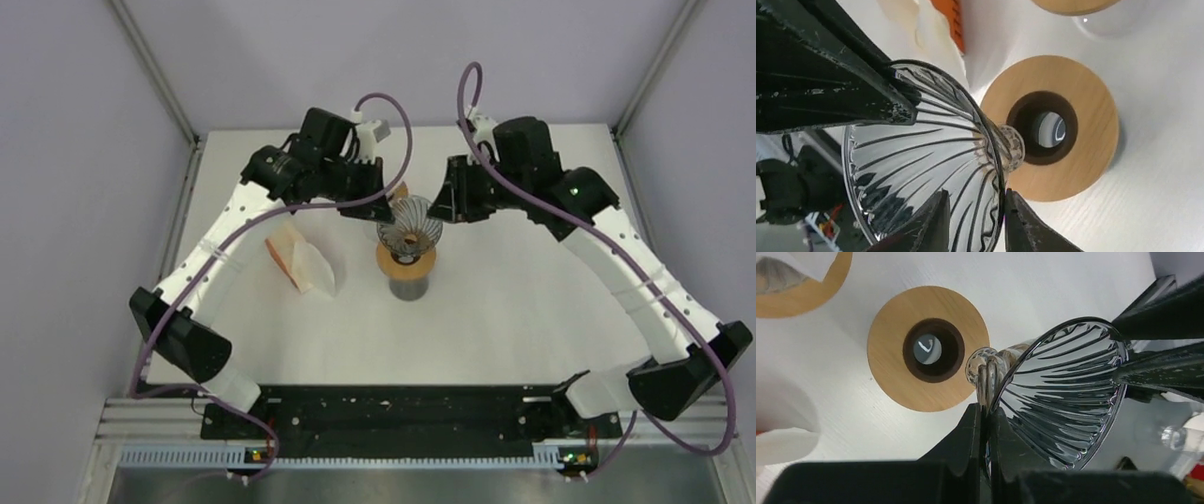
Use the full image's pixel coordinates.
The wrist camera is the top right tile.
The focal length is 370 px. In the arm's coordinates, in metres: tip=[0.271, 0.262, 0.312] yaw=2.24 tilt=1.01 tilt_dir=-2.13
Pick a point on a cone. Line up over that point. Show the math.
Cone: at (921, 164)
Going straight down, the gripper lands at: (1071, 184)
Offset right in the image ≈ -0.063 m
Offset up in the image ≈ 0.013 m
Image right, in the arm's axes = (cos(yaw), sin(yaw)) = (cos(2.24), sin(2.24)) = (-0.620, 0.784)
Image up, in the arm's axes = (-sin(yaw), cos(yaw)) = (-0.784, -0.620)
Move = offset right × image right + offset up × image up = -0.063 × (-0.620, 0.784) + 0.013 × (-0.784, -0.620) = (0.029, -0.057) m
Target = tip + move = (0.271, 0.262) + (0.029, -0.057) = (0.300, 0.205) m
Distance to move = √(0.029² + (-0.057)²) = 0.064 m
Lined up already (within 0.02 m)? 0.064 ≥ 0.02, so no
